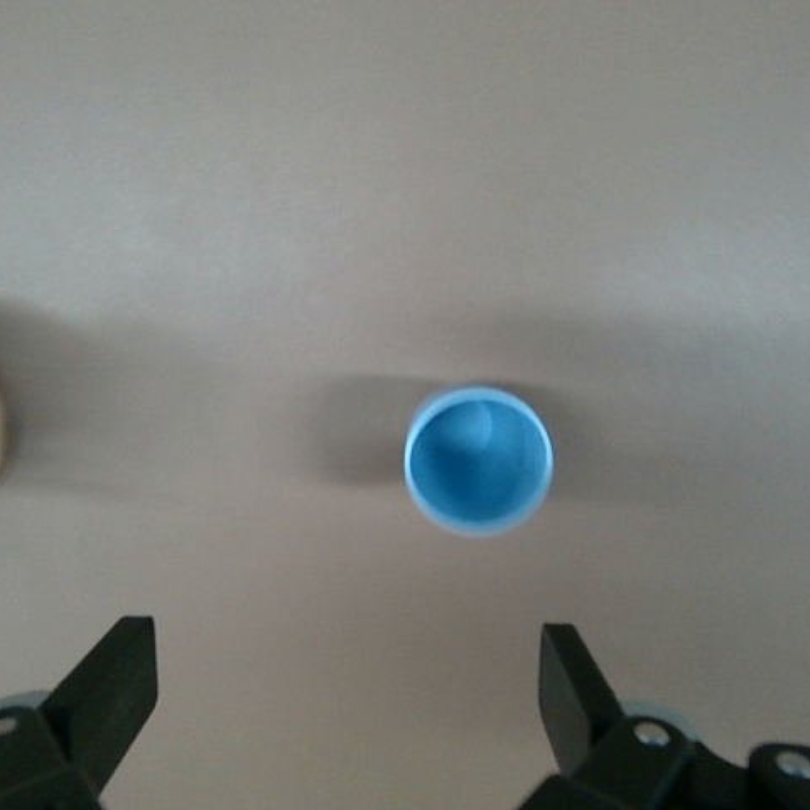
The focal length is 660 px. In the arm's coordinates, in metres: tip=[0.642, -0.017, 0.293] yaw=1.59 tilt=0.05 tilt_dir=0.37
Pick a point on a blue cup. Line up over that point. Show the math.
Blue cup: pixel (480, 451)
Where the gripper would land: (367, 446)
Offset right in the picture ≈ 0.076 m
Offset up in the picture ≈ -0.003 m
Picture right, in the arm's axes = (cos(yaw), sin(yaw)) = (cos(1.59), sin(1.59)) = (-0.019, 1.000)
Picture up, in the arm's axes = (-sin(yaw), cos(yaw)) = (-1.000, -0.019)
Move = offset right × picture right + offset up × picture up = 0.076 × (-0.019, 1.000) + (-0.003) × (-1.000, -0.019) = (0.002, 0.076) m
New position = tip + move = (0.642, -0.017) + (0.002, 0.076) = (0.644, 0.059) m
Distance to move = √(0.002² + 0.076²) = 0.076 m
Already lined up (within 0.02 m)? 0.076 ≥ 0.02, so no
